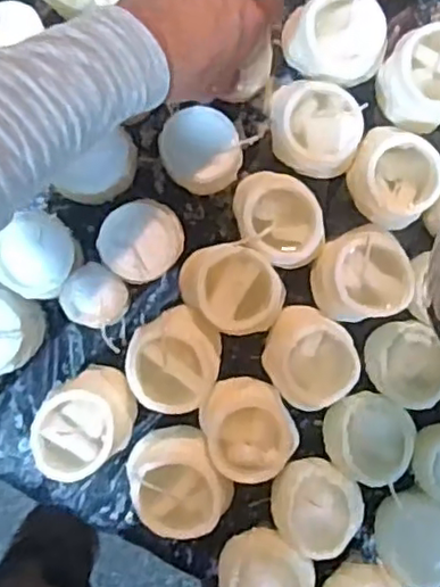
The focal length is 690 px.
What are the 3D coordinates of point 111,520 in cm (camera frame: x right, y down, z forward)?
(-9.1, 19.5, 63.4)

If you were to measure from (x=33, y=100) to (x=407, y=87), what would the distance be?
0.295 metres

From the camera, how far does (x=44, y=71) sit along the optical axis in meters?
0.363

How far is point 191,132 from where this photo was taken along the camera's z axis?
1.686 ft

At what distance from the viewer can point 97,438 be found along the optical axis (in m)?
0.532

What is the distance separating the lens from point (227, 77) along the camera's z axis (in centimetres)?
45.5

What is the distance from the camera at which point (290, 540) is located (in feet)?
1.865

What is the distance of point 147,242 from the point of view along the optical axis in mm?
518

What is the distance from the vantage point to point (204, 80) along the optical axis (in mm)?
438

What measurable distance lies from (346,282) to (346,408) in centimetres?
11.0

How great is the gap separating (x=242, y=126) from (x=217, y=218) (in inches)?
3.38

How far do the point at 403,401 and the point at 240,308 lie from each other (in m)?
0.163

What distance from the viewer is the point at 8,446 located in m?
0.632

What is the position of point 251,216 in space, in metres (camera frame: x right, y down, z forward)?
(0.026, -0.061, 0.537)

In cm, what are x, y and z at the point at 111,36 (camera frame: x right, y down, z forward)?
(-6.0, -14.6, 39.0)

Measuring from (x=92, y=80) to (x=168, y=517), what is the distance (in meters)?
0.329

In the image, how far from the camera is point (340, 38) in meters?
0.516
